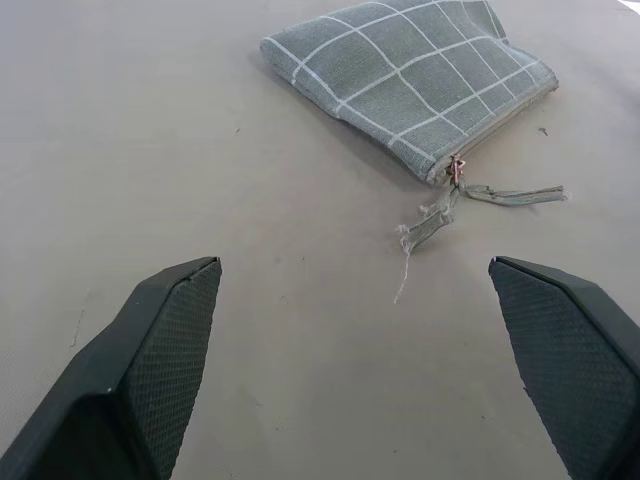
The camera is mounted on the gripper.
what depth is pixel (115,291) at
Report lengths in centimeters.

12.3 cm

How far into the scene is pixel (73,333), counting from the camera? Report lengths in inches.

4.5 in

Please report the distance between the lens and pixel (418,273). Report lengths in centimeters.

15.6 cm

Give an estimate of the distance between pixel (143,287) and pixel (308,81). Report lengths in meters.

0.164 m

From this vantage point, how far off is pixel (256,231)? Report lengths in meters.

0.150 m

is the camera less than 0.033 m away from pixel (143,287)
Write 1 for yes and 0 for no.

0

